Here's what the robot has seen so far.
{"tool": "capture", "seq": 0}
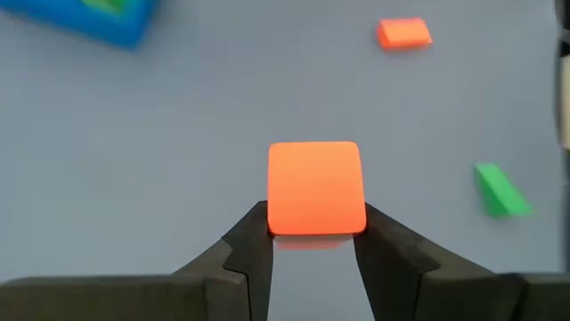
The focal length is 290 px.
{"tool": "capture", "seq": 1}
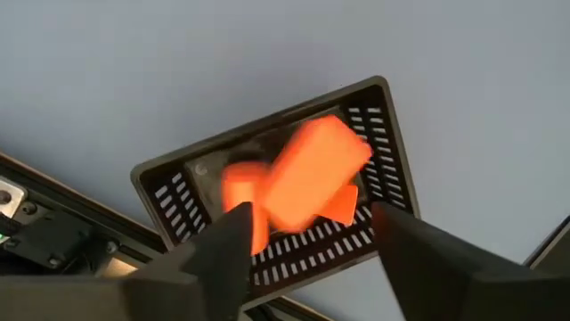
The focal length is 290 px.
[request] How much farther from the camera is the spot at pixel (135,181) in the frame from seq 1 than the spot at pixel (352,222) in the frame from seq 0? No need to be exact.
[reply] 7 cm.
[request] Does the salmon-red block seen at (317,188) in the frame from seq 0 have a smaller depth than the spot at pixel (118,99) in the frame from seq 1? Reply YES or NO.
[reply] YES.
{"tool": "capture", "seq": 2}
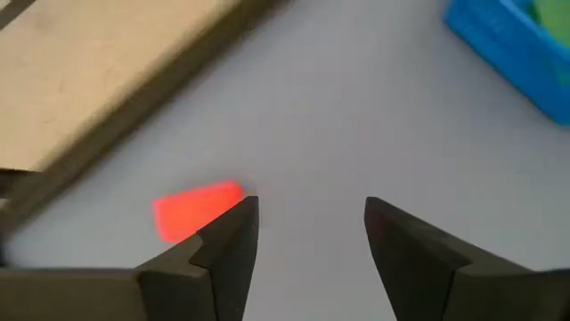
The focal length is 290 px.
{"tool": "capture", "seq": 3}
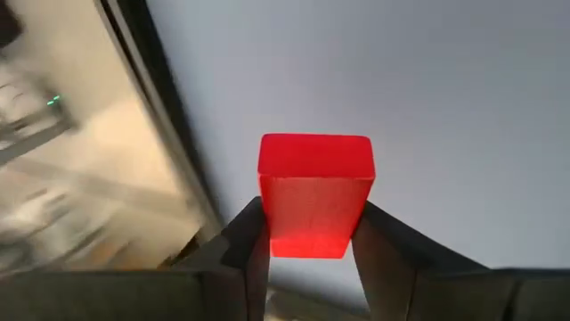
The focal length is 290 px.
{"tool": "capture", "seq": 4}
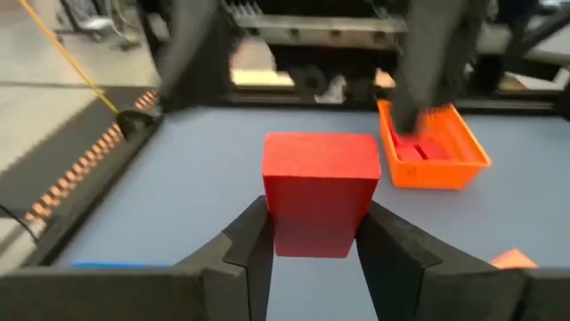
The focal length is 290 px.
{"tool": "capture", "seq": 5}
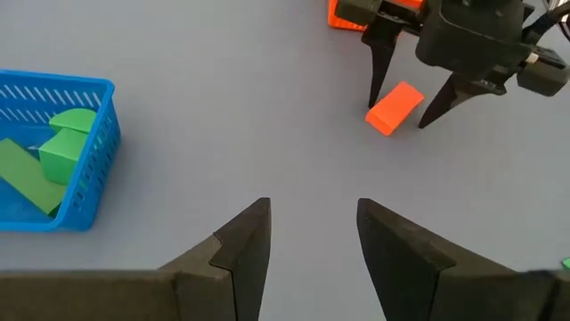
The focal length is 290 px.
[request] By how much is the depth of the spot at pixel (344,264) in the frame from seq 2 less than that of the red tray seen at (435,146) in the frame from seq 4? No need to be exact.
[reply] 22 cm.
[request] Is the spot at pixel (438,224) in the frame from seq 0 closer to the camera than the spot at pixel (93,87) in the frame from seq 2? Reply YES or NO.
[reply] NO.
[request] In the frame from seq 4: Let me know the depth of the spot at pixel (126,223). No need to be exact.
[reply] About 36 cm.
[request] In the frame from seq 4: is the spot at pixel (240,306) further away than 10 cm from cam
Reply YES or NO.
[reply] NO.
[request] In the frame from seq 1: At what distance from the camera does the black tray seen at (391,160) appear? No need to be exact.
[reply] About 19 cm.
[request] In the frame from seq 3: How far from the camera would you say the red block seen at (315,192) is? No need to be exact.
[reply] About 8 cm.
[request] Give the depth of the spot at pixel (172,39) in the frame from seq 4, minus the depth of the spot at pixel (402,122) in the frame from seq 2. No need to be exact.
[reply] -10 cm.
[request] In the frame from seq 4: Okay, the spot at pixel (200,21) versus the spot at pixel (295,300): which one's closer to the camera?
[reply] The spot at pixel (200,21).
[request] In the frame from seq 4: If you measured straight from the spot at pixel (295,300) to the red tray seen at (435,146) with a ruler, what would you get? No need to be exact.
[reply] About 31 cm.
